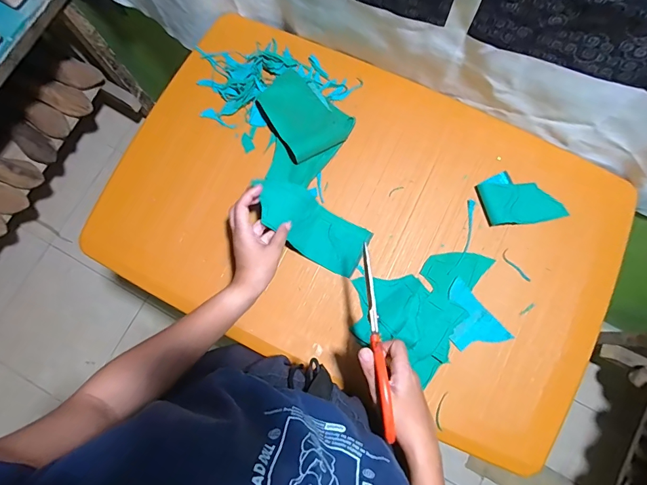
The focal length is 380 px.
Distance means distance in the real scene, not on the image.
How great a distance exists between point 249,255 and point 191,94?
326mm

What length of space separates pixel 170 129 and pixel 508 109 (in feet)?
1.721

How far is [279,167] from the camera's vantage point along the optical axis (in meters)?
0.582

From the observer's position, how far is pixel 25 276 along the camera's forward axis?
122.0cm

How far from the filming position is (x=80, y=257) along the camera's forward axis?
49.10 inches

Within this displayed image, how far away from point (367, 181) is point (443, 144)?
0.134m

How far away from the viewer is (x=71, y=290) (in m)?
1.229

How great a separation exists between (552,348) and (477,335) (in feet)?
0.358

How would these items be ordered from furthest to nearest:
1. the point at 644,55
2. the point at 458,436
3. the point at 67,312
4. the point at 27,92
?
1. the point at 67,312
2. the point at 27,92
3. the point at 458,436
4. the point at 644,55

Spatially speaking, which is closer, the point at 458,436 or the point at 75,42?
the point at 458,436

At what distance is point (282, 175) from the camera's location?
577mm

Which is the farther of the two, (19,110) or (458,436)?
(19,110)

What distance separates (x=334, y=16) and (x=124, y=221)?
0.429 m

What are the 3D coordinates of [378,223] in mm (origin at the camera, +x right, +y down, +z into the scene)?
(84, -29, 582)

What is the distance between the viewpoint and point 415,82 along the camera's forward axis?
63.3 centimetres

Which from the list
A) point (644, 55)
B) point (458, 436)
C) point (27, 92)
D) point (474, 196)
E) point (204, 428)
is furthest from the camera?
point (27, 92)

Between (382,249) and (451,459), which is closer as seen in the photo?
(382,249)

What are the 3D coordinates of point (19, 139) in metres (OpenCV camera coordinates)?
(-0.849, -0.287, 1.067)

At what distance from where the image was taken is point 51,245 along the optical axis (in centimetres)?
123.4

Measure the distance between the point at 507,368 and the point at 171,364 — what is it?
450 mm

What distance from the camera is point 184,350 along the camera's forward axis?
15.89 inches

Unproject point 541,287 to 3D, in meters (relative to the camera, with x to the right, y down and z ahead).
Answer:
(0.318, 0.066, 0.558)

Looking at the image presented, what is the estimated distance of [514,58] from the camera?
1.615 ft
